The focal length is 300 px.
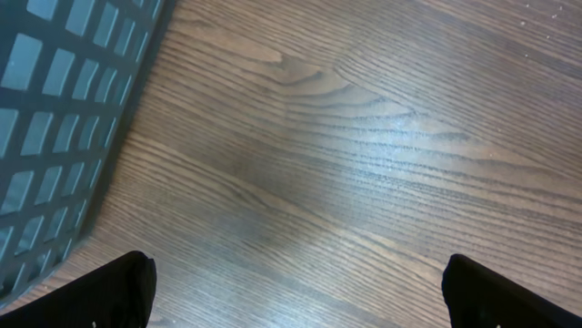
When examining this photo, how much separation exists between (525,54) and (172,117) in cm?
32.9

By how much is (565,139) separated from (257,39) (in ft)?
0.969

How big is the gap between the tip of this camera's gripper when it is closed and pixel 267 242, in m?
0.196

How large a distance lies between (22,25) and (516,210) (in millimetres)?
374

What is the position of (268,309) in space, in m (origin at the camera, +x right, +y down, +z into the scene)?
(-0.024, 0.142, 0.291)

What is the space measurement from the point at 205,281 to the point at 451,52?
0.317 m

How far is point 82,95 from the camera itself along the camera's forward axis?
185 millimetres

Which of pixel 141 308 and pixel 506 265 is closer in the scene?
pixel 141 308

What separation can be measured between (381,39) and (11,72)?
25.8cm

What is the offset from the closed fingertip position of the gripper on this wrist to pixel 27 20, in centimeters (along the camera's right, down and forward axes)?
(-11.8, -9.9, 3.6)

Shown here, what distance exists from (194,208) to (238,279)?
8.2 cm

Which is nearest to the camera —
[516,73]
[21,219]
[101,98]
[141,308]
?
[141,308]

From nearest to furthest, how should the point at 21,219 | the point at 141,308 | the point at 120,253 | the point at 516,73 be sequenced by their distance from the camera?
the point at 141,308, the point at 21,219, the point at 516,73, the point at 120,253

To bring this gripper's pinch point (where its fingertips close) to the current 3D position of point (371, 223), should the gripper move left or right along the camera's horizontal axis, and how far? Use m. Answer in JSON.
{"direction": "right", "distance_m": 0.075}

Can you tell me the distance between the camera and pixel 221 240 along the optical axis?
28.8 centimetres

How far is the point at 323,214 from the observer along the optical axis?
281 mm

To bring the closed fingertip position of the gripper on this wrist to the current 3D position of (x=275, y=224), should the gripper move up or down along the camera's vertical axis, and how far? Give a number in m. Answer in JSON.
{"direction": "down", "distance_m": 0.023}

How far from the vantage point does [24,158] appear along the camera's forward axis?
0.160 m

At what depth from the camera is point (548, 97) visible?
264 millimetres

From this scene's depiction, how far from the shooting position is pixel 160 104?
0.281 metres

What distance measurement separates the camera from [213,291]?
0.292 meters

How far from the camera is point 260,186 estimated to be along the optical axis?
0.282 meters

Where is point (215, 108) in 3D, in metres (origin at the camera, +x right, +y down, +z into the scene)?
(-0.073, -0.053, 0.279)

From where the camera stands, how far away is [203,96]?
0.913 ft

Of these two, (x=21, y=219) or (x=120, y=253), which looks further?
(x=120, y=253)

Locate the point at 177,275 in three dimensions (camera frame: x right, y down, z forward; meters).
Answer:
(-0.115, 0.110, 0.293)
